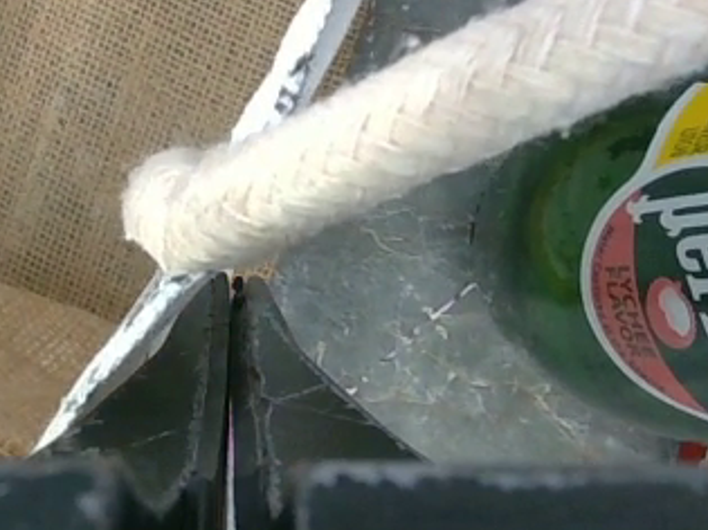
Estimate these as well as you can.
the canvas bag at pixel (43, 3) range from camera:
23.0 cm
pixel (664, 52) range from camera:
6.7 cm
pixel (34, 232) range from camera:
23.2 cm
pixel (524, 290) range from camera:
16.5 cm
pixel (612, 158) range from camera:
14.0 cm
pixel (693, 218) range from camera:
12.1 cm
